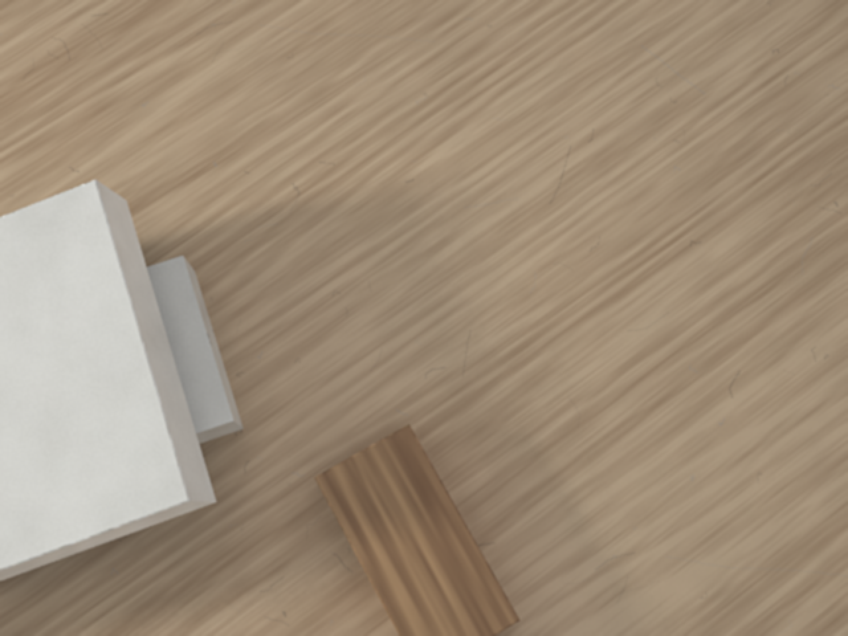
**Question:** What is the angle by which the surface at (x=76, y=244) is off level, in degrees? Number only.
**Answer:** 9

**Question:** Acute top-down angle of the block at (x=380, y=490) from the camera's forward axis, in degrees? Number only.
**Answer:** 30

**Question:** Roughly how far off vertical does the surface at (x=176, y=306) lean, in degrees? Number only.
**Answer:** 90

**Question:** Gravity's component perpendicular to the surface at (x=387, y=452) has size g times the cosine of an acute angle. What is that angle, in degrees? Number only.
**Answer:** 0

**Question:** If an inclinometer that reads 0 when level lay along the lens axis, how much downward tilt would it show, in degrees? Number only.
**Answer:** 77

